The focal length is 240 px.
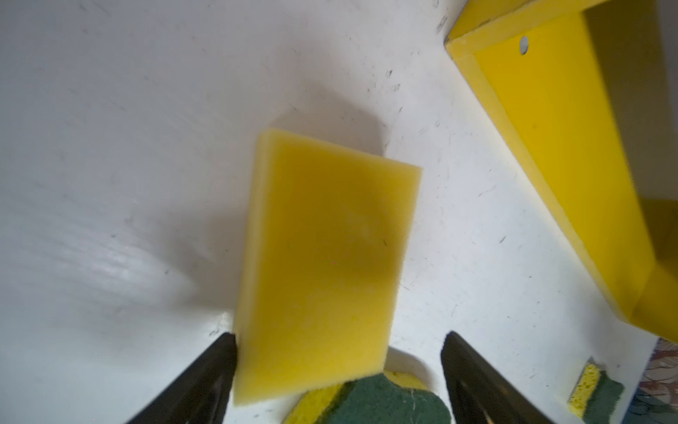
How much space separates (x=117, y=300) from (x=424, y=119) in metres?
0.16

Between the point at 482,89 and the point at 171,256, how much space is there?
0.18 m

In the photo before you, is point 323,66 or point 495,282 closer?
point 323,66

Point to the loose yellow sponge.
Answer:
[322,257]

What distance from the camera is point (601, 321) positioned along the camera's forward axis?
1.104 feet

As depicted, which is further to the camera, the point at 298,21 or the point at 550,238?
the point at 550,238

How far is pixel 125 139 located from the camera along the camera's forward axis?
0.08 m

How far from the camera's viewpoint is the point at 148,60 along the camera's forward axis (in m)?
0.08

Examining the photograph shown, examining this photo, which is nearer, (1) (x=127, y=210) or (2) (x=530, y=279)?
(1) (x=127, y=210)

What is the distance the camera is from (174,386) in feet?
0.22

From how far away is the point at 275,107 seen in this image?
0.10 meters

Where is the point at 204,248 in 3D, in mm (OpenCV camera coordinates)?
(-57, 17, 102)

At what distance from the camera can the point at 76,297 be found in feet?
0.28

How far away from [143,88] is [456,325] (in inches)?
9.05

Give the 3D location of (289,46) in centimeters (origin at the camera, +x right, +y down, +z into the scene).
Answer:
(-2.0, -6.3, 10.1)

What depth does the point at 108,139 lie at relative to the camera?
0.08 meters

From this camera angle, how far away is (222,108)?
0.312 ft

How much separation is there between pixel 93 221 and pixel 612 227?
428 mm
